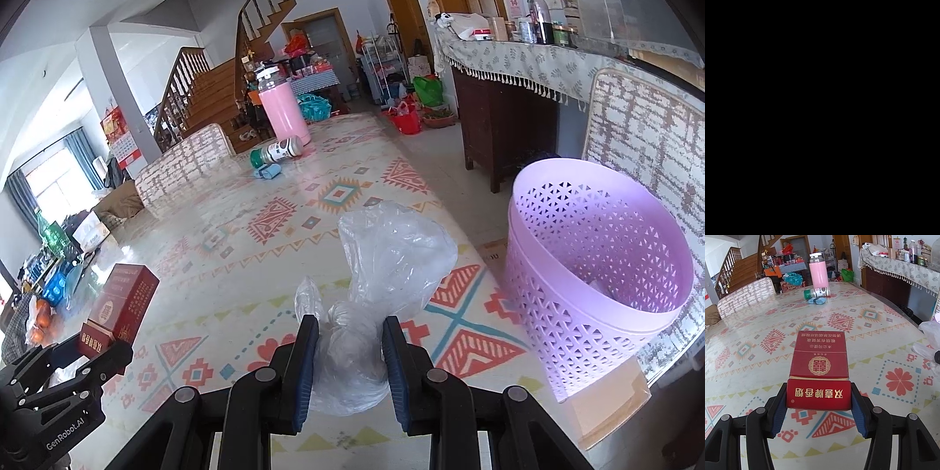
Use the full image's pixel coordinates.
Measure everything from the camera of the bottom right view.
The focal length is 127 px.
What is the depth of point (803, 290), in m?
0.61
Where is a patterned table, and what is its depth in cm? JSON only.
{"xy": [757, 359], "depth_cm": 27.4}
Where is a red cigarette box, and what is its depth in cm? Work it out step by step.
Pixel: (819, 363)
Edges: (790, 370), (848, 370)
Size in pixels = 848 - 790 = 58 px
Physical size ≈ 5.3 cm
Depth = focal length · physical size / size in pixels = 127 · 5.3 / 58 = 11.6 cm
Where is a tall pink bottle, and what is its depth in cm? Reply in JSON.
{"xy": [818, 272], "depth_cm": 44.6}
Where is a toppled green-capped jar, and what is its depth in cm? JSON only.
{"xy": [817, 292], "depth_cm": 45.2}
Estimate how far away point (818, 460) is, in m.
0.12
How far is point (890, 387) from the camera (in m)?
0.17
